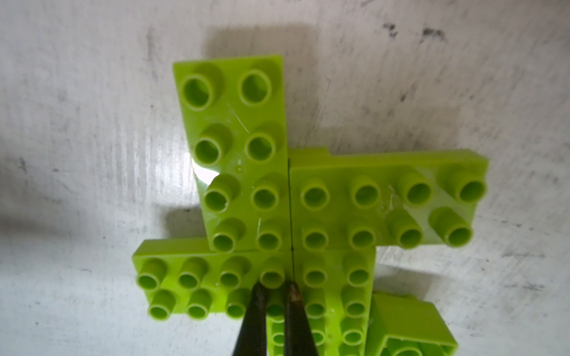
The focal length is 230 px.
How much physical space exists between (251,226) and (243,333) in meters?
0.031

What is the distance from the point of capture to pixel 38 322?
0.133 m

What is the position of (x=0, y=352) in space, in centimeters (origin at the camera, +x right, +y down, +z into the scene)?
(-17.5, 10.0, 14.2)

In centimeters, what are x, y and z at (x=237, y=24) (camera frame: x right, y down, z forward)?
(-1.7, -5.0, 7.9)

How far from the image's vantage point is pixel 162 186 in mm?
103

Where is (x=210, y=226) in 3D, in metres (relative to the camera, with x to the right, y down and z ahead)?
(-0.028, 0.017, 0.088)

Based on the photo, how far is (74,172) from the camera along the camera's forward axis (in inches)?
3.88

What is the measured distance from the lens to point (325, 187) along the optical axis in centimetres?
7.9

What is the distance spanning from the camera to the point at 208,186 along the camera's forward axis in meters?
0.079

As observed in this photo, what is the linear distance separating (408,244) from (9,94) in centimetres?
16.0

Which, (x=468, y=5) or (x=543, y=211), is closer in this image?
(x=468, y=5)

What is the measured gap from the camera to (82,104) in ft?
0.287

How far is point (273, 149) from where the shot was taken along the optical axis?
7.2cm

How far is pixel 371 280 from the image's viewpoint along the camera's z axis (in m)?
0.100

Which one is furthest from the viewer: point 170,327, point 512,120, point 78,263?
point 170,327

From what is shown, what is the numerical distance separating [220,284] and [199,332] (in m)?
0.057

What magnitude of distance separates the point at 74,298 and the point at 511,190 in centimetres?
22.5

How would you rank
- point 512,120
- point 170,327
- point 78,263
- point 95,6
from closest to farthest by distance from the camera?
point 95,6
point 512,120
point 78,263
point 170,327

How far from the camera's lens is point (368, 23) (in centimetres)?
8.1

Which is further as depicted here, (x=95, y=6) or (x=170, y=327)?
(x=170, y=327)

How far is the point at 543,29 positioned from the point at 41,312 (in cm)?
26.3

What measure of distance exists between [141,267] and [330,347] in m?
0.094
